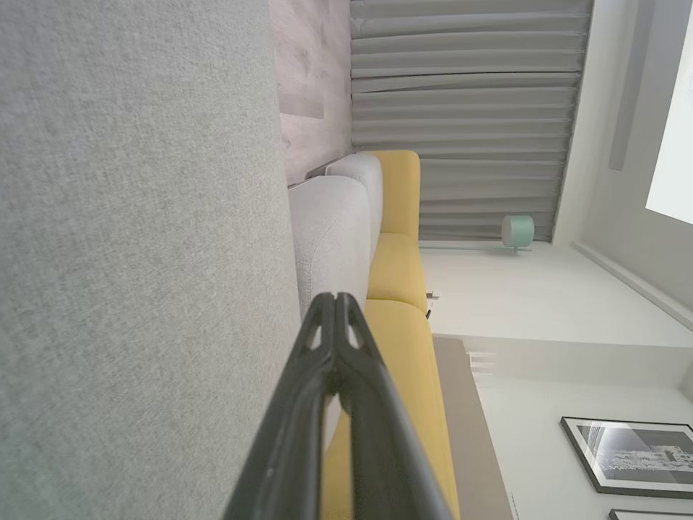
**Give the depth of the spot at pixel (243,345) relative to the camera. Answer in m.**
Close to 0.25 meters.

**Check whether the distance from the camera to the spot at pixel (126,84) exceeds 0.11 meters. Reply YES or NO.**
YES.

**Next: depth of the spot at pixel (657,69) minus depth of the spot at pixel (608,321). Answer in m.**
That's about 0.55 meters.

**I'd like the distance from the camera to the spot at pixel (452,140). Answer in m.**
Around 3.47 meters.

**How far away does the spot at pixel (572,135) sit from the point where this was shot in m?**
Around 3.28 meters.

